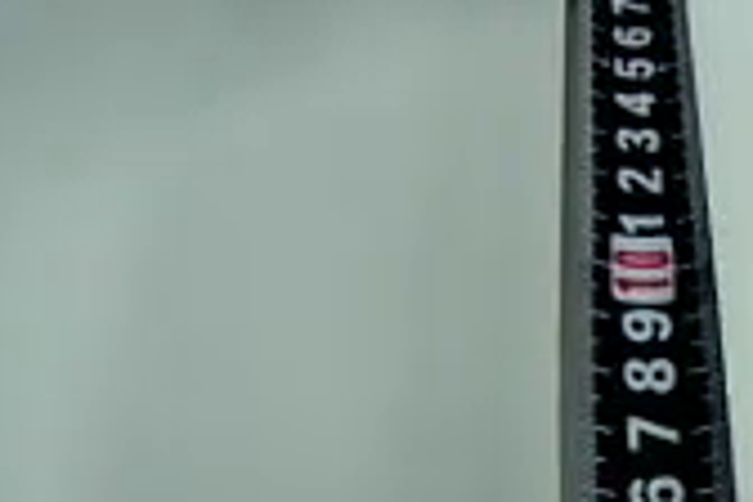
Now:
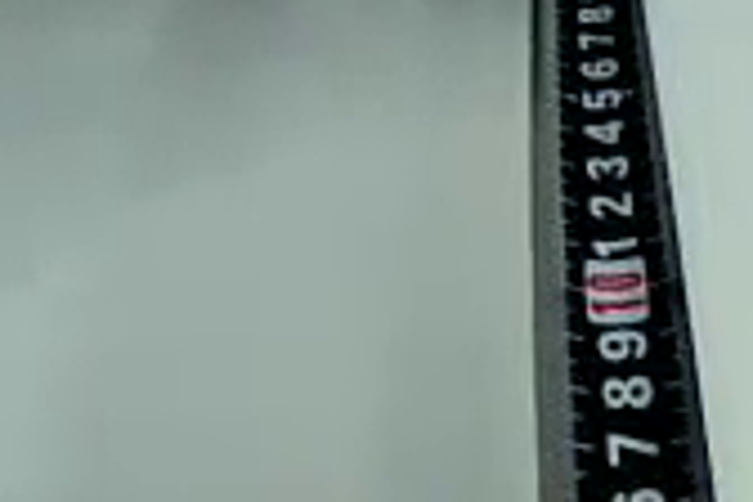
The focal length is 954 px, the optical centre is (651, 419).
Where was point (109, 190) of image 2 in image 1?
[159, 106]
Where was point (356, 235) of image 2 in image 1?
[399, 143]
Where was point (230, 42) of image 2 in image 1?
out of view
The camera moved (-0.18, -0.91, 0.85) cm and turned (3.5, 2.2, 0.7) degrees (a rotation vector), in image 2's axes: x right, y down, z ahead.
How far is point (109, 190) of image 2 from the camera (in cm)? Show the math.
Same point in image 1: (159, 106)
Lens distortion: too large to triangulate
Depth by eye ≈ 19.5 cm
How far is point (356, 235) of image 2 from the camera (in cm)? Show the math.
Same point in image 1: (399, 143)
Lens distortion: too large to triangulate
Depth by eye ≈ 18.5 cm
